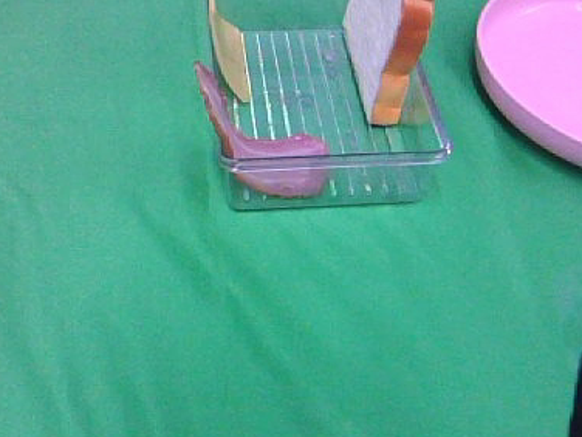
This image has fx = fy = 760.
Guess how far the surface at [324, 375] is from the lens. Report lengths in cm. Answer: roughly 39.4 centimeters
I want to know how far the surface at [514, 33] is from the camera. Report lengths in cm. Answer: roughly 57.3 centimeters
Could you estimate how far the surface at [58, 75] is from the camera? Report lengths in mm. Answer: roughly 518 millimeters
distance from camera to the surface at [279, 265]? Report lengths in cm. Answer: roughly 43.4 centimeters
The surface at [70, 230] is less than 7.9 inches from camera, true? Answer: no
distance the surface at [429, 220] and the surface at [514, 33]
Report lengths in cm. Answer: roughly 19.4 centimeters
